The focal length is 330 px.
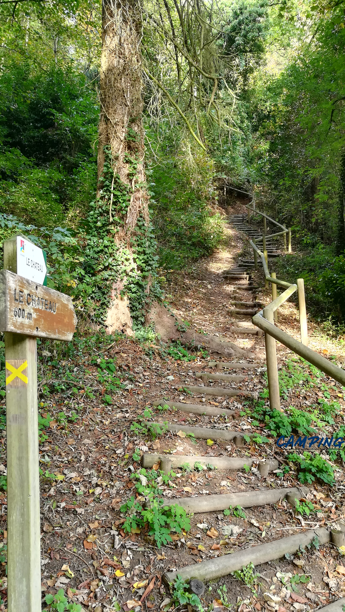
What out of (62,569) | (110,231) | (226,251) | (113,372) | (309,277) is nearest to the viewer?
(62,569)

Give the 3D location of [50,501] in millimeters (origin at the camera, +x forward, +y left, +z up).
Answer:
(2617, 960, -1536)

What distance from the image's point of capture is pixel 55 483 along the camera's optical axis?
2.80 m

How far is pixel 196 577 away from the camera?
208 centimetres

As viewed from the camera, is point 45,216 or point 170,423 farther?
point 45,216

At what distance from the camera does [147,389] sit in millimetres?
4512

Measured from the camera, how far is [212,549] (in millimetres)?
2322

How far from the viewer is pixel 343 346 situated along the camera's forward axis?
6.00m

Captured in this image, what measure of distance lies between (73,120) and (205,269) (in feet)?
20.0

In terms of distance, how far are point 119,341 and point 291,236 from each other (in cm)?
994

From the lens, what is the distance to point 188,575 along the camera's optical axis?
81.5 inches

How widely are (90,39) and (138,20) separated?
7470 mm

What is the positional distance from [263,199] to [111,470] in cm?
1689

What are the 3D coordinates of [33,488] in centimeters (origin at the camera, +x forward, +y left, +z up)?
(139, 58, -76)

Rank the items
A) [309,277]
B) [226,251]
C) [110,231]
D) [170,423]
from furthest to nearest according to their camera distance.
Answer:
[226,251], [309,277], [110,231], [170,423]

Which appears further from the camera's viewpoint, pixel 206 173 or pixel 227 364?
pixel 206 173

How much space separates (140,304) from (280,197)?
38.1 ft

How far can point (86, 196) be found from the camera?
7.40 m

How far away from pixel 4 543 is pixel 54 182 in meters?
8.78

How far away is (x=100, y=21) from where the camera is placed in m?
10.9

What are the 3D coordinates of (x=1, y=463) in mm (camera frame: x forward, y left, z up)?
(2756, 1416, -1297)

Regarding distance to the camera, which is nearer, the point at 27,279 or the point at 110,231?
the point at 27,279

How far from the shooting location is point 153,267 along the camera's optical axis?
242 inches
